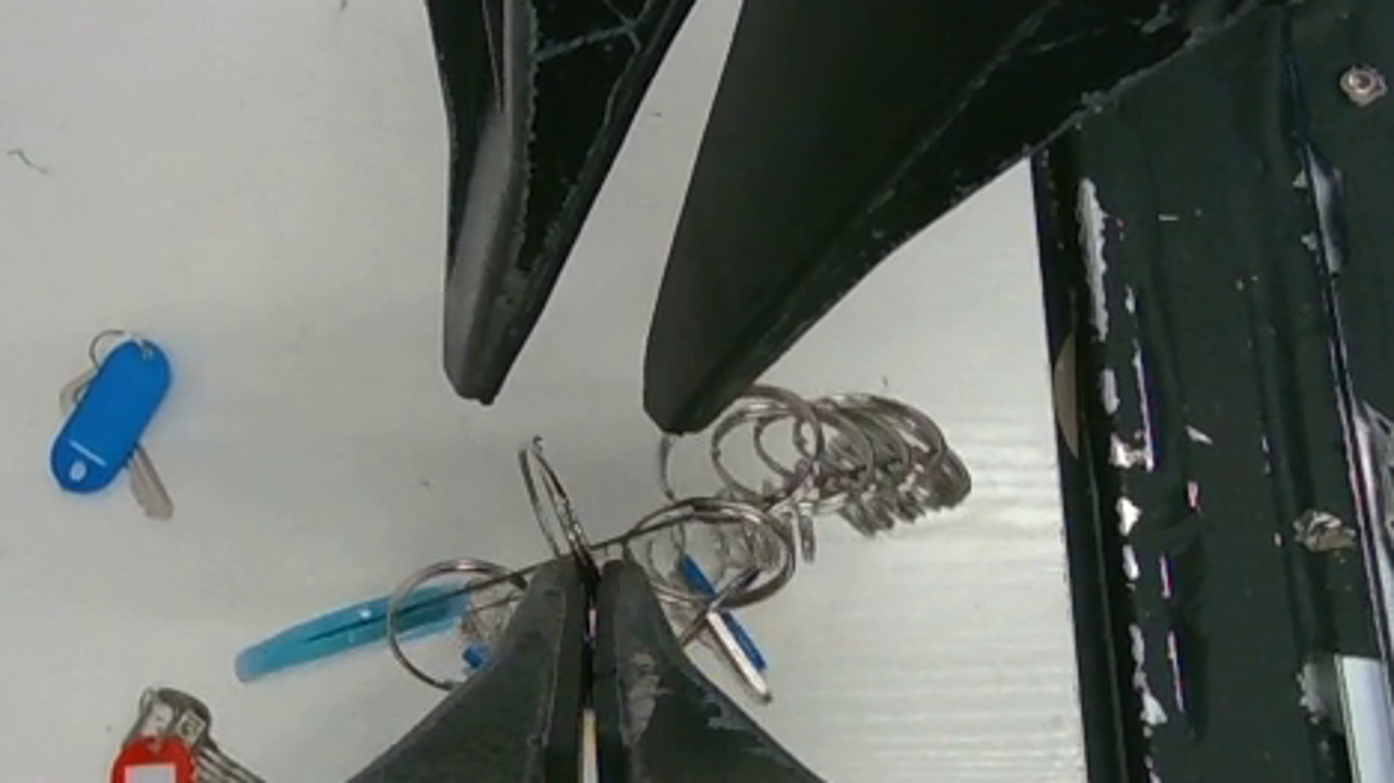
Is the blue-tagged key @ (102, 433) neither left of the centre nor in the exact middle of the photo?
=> No
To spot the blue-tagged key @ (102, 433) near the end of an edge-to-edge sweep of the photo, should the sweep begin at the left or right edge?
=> Right
